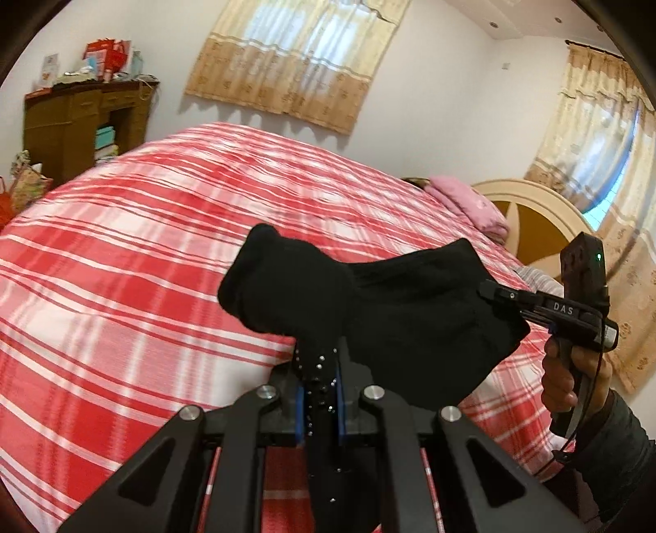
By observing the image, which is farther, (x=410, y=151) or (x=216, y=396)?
(x=410, y=151)

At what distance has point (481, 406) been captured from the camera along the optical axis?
23.8 cm

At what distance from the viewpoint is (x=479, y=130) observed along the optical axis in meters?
1.67

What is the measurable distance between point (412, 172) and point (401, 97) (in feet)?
2.62

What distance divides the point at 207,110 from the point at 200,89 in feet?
0.74

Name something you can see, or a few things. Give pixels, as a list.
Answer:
- black pants (393, 303)
- headboard (541, 217)

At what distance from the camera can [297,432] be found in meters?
0.07

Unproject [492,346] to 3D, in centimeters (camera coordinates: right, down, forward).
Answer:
(17.4, 6.7, 20.6)

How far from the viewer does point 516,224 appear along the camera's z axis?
4.276 ft

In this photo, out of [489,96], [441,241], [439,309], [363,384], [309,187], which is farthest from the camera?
[489,96]

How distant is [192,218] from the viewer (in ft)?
0.97

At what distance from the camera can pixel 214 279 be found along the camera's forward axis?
238 millimetres

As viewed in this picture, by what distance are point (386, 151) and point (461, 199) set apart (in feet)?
3.73

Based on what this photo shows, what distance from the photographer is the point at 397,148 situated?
2.12 metres

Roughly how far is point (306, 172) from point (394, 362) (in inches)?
25.89

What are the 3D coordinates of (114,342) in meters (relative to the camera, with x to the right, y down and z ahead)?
(-0.153, 0.046, 0.135)

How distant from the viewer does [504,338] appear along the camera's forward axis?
0.689 ft

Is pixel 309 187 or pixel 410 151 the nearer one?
pixel 309 187
